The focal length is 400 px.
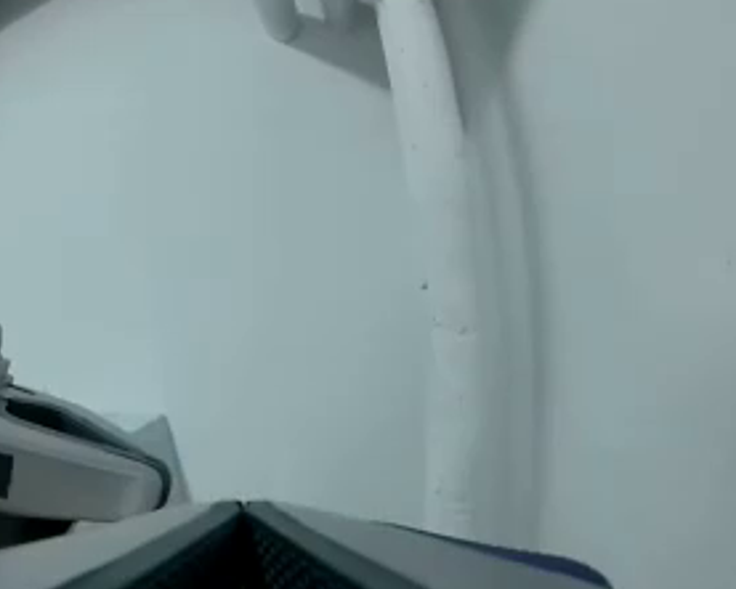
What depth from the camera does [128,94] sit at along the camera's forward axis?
1224mm

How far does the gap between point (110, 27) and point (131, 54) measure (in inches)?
8.32

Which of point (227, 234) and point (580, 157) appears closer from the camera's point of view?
point (580, 157)

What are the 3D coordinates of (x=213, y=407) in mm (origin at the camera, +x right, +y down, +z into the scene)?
(-476, 365, 1180)

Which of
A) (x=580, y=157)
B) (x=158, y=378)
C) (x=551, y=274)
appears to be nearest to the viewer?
(x=580, y=157)

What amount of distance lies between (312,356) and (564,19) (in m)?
0.994

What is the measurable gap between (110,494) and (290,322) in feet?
3.545

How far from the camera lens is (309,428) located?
1.186 meters

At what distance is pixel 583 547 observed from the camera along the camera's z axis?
1.980 feet

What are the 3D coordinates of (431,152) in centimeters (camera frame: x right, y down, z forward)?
(10.8, -22.7, 65.5)

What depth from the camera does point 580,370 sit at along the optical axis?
670 millimetres

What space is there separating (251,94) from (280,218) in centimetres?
44.8

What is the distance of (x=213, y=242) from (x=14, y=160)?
3.440 feet

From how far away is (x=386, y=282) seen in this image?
47.38 inches

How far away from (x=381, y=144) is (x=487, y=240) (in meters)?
0.434

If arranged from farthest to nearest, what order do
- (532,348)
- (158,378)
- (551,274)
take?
(158,378) > (532,348) > (551,274)

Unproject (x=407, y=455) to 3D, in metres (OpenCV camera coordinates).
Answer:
(0.134, 0.476, 1.190)

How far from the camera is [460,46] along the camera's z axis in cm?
104.8

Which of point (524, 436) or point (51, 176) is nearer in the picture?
point (524, 436)

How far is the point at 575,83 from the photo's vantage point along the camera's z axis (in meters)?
0.568

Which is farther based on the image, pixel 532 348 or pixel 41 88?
pixel 41 88

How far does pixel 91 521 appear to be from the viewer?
0.118 meters

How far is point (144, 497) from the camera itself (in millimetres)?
132
